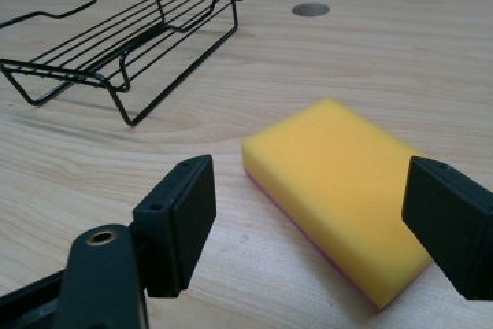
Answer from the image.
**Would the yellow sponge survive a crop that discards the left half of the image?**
yes

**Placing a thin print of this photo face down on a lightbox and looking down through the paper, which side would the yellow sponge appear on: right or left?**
left

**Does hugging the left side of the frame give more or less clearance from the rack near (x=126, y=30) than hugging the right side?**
less

